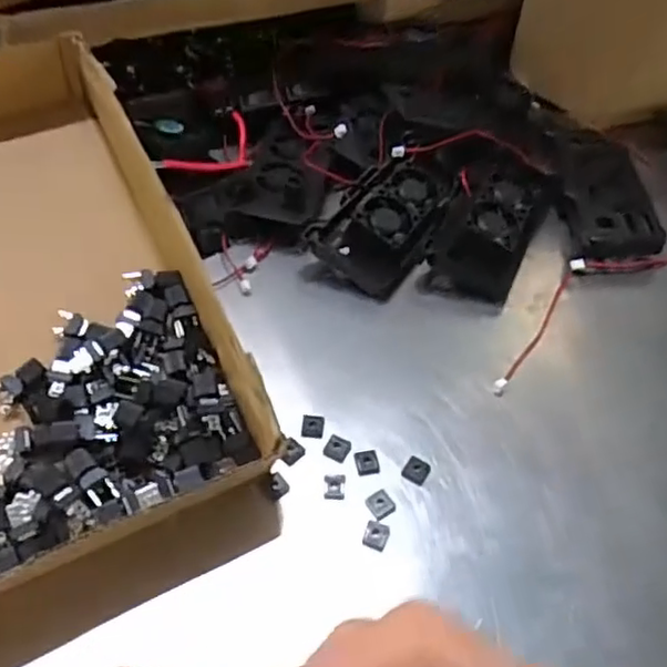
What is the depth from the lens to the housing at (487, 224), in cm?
51.4
